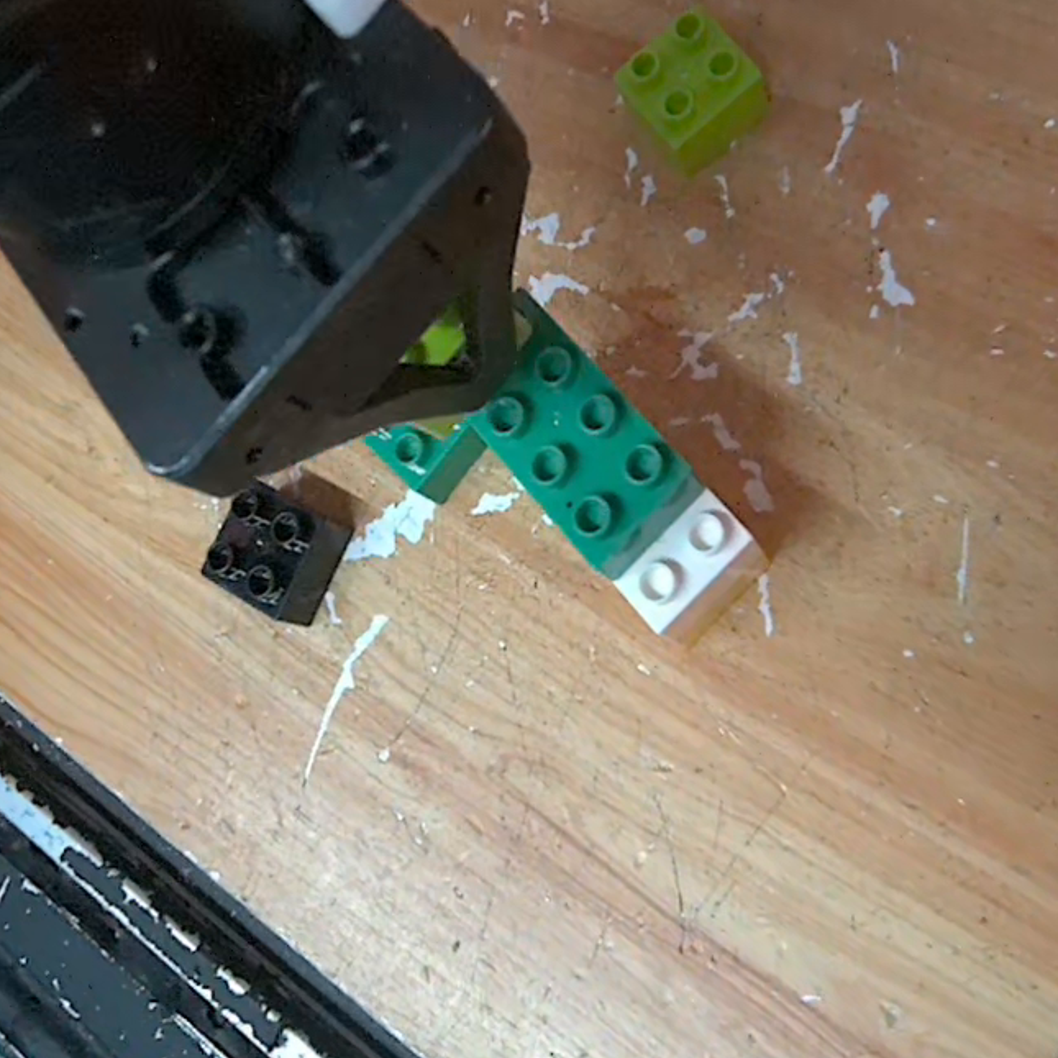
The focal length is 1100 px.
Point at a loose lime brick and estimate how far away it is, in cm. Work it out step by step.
Pixel: (691, 89)
Endpoints: (653, 40), (736, 142)
Size in pixels = √((736 − 653)² + (142 − 40)²) = 132 px
True size ≈ 3.6 cm
Distance = focal length × true size / size in pixels = 1100 × 3.6 / 132 = 30.0 cm
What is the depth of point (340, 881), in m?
0.314
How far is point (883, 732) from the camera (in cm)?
27.7
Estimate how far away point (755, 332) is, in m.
0.311
